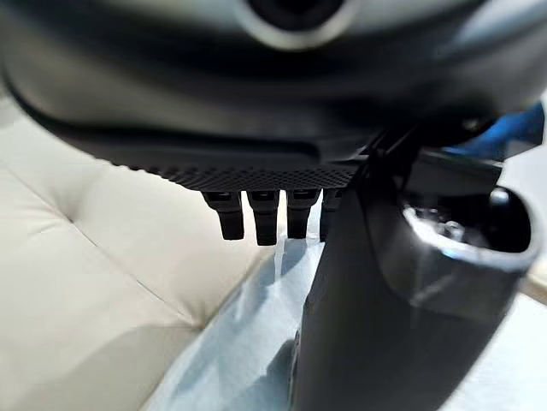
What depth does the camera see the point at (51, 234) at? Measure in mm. 340
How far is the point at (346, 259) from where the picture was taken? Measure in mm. 71
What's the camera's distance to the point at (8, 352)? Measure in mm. 256
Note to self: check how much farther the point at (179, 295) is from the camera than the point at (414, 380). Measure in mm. 236
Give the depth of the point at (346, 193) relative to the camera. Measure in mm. 74
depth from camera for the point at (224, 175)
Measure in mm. 83
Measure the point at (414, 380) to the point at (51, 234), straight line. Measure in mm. 438
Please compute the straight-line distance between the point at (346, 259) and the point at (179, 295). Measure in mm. 281
